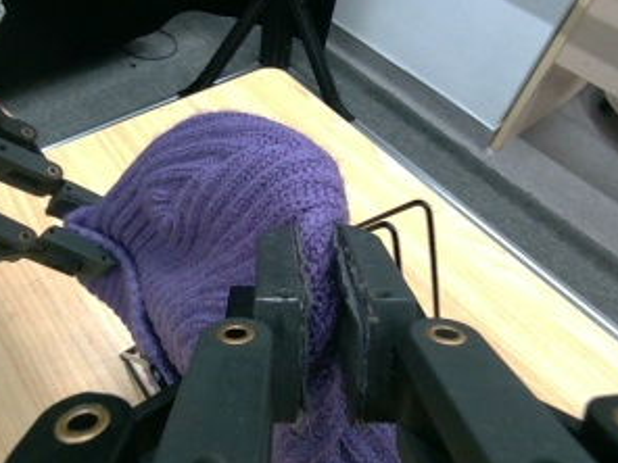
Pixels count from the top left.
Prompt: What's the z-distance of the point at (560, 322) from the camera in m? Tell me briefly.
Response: 0.418 metres or so.

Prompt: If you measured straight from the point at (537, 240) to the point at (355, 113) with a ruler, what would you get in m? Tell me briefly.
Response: Roughly 0.661 metres.

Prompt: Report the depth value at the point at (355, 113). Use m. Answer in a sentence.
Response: The depth is 1.497 metres.

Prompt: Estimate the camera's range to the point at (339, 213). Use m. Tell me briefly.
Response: Somewhere near 0.124 metres.

